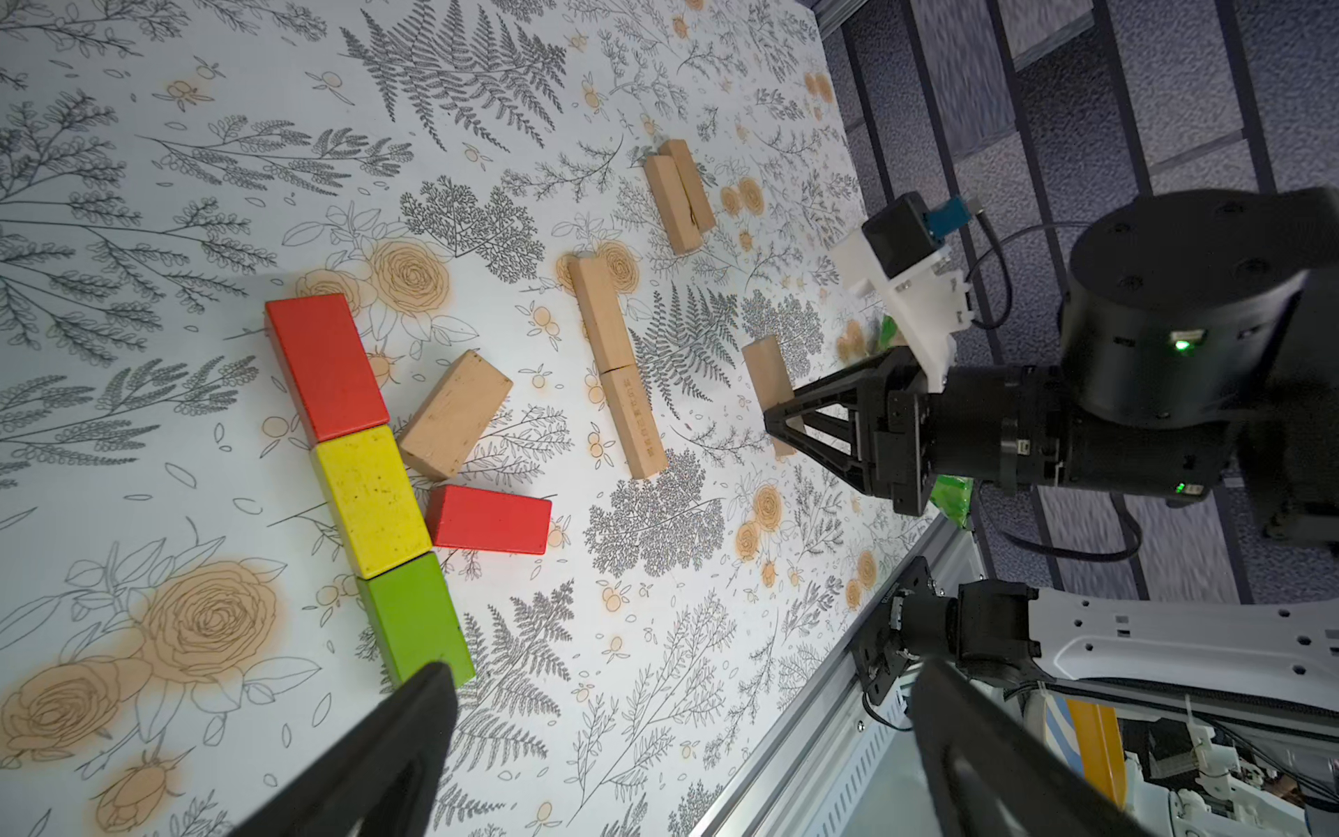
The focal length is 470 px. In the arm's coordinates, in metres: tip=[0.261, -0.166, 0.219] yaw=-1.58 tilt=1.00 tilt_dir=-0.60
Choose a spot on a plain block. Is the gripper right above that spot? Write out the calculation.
Plain block: at (455, 414)
Going straight down, the gripper lands at: (436, 620)
Gap right in the picture ~ -0.006 m (measured parallel to the ground, though from here the point appears right of the landing spot)
Gap up in the picture ~ 0.092 m
Picture right, in the arm's axes = (cos(yaw), sin(yaw)) = (cos(-1.58), sin(-1.58)) = (-0.009, -1.000)
Picture up, in the arm's axes = (-sin(yaw), cos(yaw)) = (1.000, -0.009)
Move = gap right * picture right + gap up * picture up = -0.006 * (-0.009, -1.000) + 0.092 * (1.000, -0.009) = (0.092, 0.005) m
New position = tip + move = (0.261, -0.166) + (0.092, 0.005) = (0.353, -0.161) m
Distance to move = sqrt(0.092**2 + 0.005**2) = 0.092 m
Lined up (within 0.02 m)? 0.092 >= 0.02, so no
